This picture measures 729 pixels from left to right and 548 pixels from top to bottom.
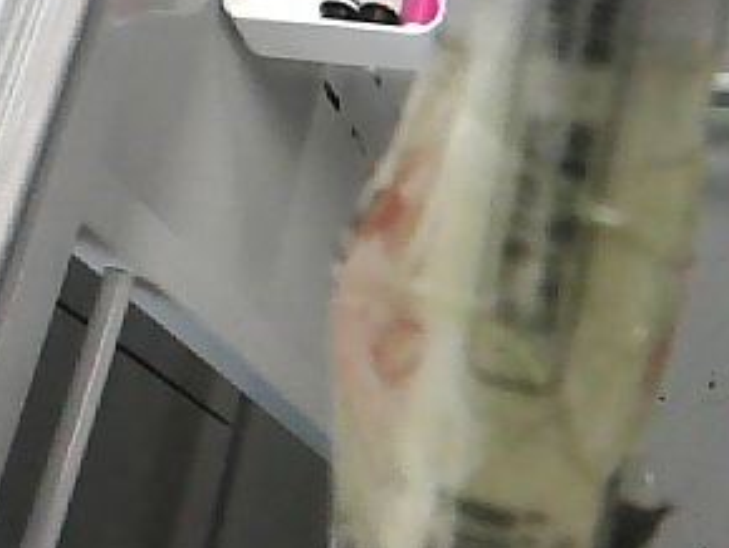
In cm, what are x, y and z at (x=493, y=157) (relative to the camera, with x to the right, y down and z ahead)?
(0.8, -0.7, 7.2)

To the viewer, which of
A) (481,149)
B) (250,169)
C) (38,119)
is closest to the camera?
(481,149)

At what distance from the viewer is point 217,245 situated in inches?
17.94

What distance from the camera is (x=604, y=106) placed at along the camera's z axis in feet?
0.224

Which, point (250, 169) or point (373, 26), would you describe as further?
point (250, 169)

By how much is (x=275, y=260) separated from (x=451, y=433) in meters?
0.432

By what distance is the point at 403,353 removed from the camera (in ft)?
0.263

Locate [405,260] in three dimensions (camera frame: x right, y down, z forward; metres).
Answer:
(0.003, -0.001, 0.080)

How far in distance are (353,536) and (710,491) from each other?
962 mm

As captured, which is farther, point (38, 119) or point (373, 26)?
point (373, 26)

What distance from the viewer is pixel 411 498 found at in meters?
0.081

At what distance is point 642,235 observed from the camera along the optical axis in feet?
0.234

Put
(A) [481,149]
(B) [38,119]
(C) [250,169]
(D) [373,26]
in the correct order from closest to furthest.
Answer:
(A) [481,149], (B) [38,119], (D) [373,26], (C) [250,169]

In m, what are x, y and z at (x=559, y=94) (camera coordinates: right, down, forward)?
(0.011, -0.010, 0.069)

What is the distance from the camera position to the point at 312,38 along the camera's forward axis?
454 mm

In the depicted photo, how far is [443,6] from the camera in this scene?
440mm

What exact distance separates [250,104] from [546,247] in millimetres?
421

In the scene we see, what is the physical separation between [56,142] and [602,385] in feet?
0.800

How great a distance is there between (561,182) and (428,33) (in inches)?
14.91

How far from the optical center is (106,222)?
37.9 cm

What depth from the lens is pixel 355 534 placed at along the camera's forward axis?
0.092 m
